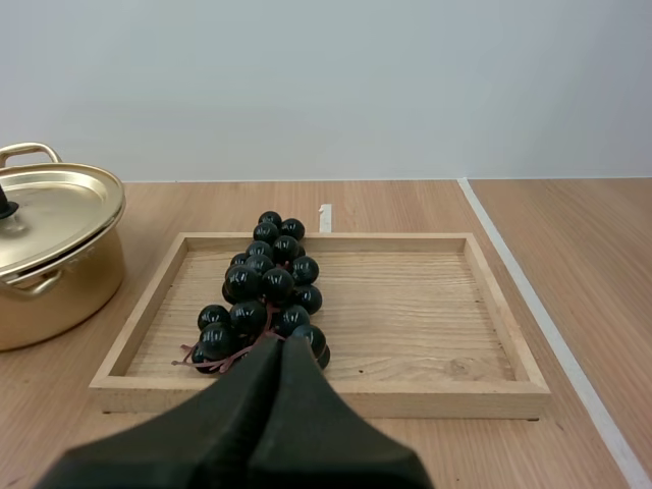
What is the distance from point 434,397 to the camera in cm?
22.2

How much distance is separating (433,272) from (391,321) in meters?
0.068

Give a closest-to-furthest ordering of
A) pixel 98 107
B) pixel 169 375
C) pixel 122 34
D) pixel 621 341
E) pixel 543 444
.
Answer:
pixel 543 444
pixel 169 375
pixel 621 341
pixel 122 34
pixel 98 107

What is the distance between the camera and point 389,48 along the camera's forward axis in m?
0.396

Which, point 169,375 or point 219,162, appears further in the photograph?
point 219,162

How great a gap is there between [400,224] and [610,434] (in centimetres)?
23.7

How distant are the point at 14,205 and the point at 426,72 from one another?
38.4cm

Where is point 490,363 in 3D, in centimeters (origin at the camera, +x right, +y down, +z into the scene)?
(10.3, 7.4, 25.2)

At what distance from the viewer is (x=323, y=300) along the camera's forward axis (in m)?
0.302

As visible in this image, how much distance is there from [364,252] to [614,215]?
275mm

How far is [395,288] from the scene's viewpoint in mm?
311

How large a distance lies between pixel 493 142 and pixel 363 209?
0.573 feet

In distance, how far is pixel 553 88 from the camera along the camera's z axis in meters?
0.418

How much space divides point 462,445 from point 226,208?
32.3 centimetres

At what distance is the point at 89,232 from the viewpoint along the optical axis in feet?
0.871

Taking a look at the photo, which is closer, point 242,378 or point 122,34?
point 242,378

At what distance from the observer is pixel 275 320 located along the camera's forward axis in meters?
0.242

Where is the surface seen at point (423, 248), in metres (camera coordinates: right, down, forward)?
(0.082, 0.000, 0.345)

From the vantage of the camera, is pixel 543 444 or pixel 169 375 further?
pixel 169 375

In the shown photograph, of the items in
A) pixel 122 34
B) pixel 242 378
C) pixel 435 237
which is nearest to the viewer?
pixel 242 378

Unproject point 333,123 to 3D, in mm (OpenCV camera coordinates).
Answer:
(5, -139, 444)

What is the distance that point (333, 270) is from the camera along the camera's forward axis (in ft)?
1.081

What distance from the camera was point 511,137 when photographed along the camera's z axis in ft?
1.476
